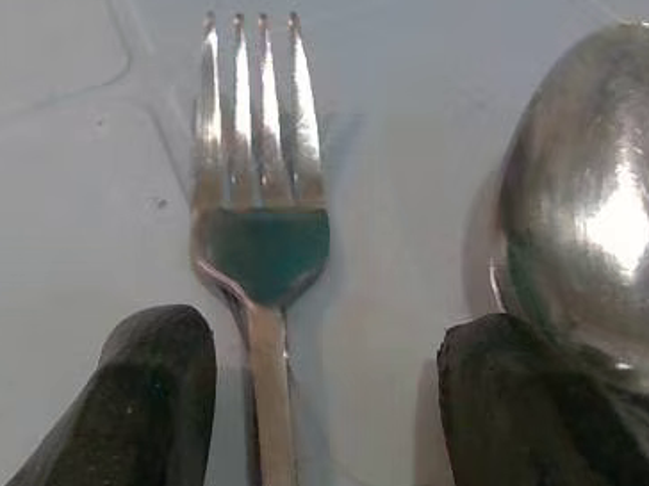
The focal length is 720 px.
Which is closer to where the photo was taken from, the surface at (6, 426) or the surface at (232, 180)?
A) the surface at (6, 426)
B) the surface at (232, 180)
A
Tell me the distance between the camera and the polished steel tablespoon at (630, 207).
A) 22 cm
B) 11 cm
B
Can you tell how far the slim stainless-steel fork at (257, 189) is from the camera?
A) 6 cm
B) 28 cm
C) 61 cm
D) 13 cm
D
What's the straight distance from the slim stainless-steel fork at (257, 189) over to the surface at (273, 275)?
2 cm
Could you check which is nearer to the camera, the surface at (273, 275) or the surface at (213, 82)?
A) the surface at (273, 275)
B) the surface at (213, 82)
A
How far does the camera sit from the surface at (311, 421)?
A) 20 cm
B) 10 cm
C) 40 cm
D) 5 cm
B
How far away does the surface at (25, 308) sit from the point where this was shot?
A) 24 cm
B) 35 cm
C) 16 cm
D) 11 cm
D
